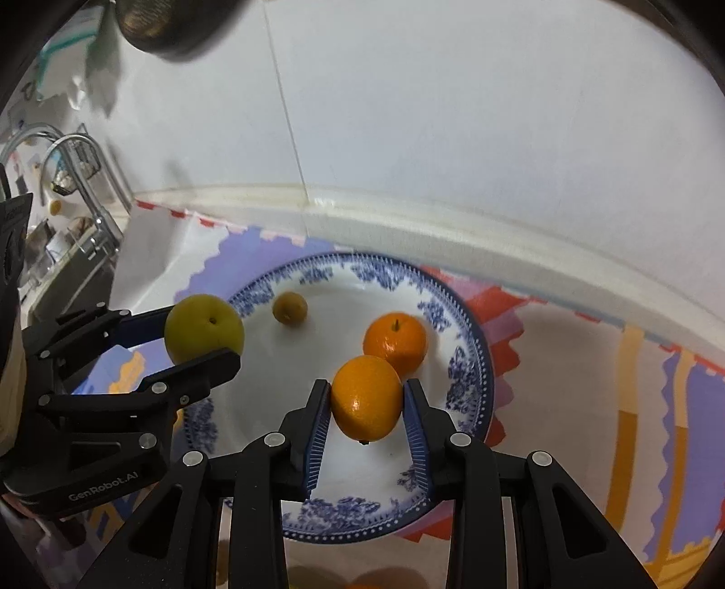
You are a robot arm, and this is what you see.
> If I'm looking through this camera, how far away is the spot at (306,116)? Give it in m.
The spot at (306,116) appears at a camera distance of 0.176 metres.
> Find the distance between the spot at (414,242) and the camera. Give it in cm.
Relative to the camera, the spot at (414,242) sits at a depth of 21.7 centimetres.
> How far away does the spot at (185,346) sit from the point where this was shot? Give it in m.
Along the camera's viewing axis, the spot at (185,346) is 0.124 metres out.
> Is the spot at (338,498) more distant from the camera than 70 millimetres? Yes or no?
yes
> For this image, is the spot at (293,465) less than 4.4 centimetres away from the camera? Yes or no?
no
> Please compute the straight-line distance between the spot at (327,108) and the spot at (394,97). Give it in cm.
The vector from the spot at (327,108) to the spot at (394,97) has a length of 5.4 centimetres.
